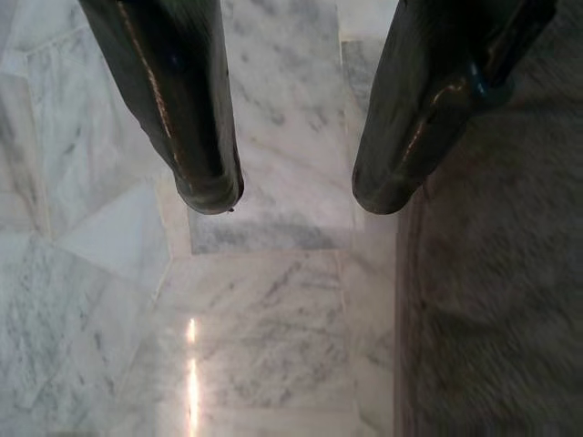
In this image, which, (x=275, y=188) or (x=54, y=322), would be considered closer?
(x=275, y=188)

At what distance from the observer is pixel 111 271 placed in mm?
773

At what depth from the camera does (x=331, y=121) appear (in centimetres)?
62.5

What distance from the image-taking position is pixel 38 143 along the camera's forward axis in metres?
0.783

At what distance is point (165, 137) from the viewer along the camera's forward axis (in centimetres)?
6.2

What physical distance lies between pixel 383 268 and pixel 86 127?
67.0 centimetres

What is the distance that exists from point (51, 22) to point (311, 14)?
55.7 cm

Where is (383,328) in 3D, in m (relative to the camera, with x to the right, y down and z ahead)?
(0.165, 0.205, 0.653)

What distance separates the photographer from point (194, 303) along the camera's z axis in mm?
731

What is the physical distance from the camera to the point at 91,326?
31.52 inches

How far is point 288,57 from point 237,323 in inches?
20.01

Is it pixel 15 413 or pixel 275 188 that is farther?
pixel 15 413

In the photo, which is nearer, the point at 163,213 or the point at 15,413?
the point at 163,213

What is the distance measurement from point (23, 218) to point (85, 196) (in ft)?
0.577

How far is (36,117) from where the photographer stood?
77.7 centimetres

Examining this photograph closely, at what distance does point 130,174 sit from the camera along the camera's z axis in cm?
73.7

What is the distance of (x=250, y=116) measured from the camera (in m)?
0.652

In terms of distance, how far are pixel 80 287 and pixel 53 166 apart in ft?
0.897

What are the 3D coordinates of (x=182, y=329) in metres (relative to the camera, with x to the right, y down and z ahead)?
(-0.230, 0.236, 0.746)

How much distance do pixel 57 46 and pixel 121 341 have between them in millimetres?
645

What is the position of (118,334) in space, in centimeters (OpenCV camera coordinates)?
(-38.4, 26.2, 78.8)
